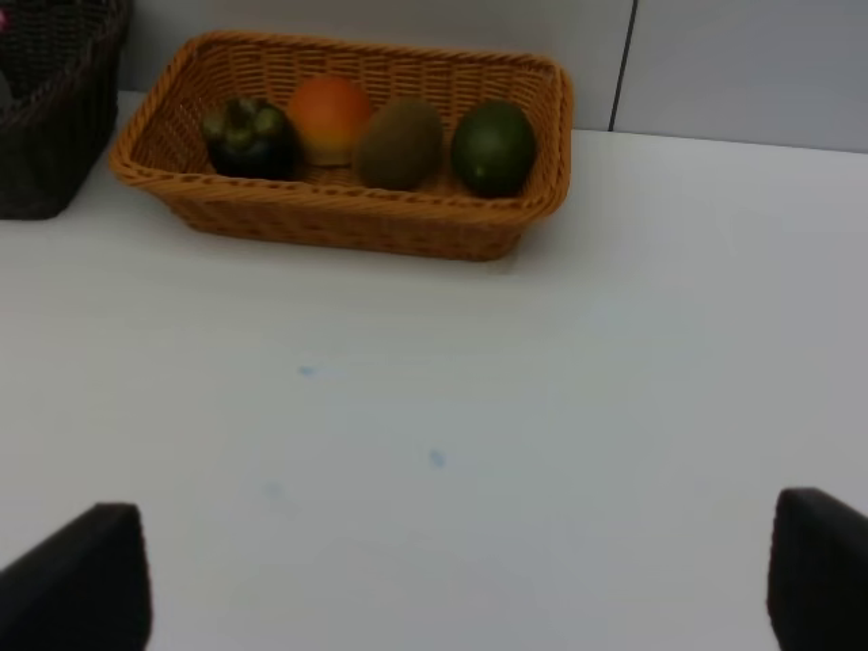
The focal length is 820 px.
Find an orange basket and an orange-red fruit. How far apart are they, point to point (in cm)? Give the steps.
Orange basket: at (327, 209), depth ≈ 52.1 cm
Orange-red fruit: at (330, 109), depth ≈ 60.5 cm
Gap across the image ≈ 8.5 cm
Depth gap = 60.5 - 52.1 = 8.4 cm
Total distance = sqrt(gap across the image^2 + depth gap^2) = sqrt(8.5^2 + 8.4^2) = 12.0 cm
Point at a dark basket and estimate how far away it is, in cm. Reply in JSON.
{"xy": [58, 44], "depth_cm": 68.3}
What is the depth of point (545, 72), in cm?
64.6
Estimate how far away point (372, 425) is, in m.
0.48
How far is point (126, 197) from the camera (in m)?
0.61
